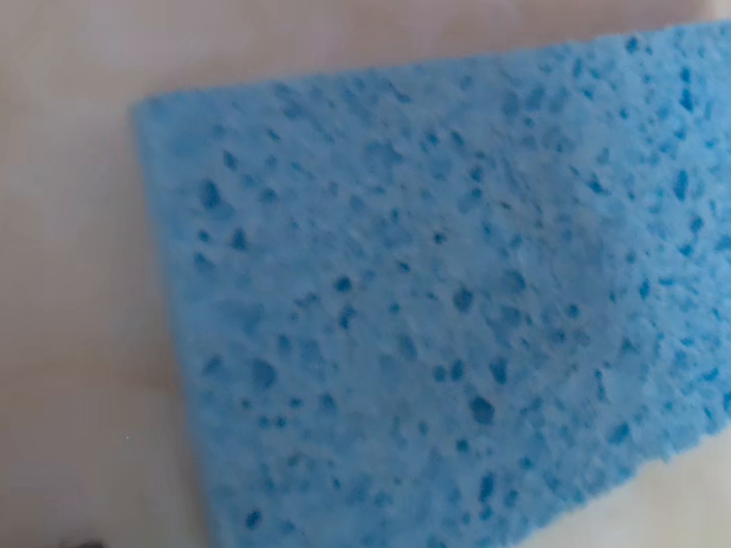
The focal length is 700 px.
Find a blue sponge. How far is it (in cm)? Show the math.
Position in the image: (458, 322)
Endpoints: (444, 60), (509, 547)
Apparent span = sqrt((509 - 444)**2 + (547 - 60)**2) = 491 px
Physical span ~ 7.5 cm
Depth = focal length * physical span / apparent span = 700 * 7.5 / 491 = 10.7 cm
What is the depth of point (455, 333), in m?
0.109
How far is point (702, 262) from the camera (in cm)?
13.6
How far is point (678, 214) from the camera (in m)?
0.133
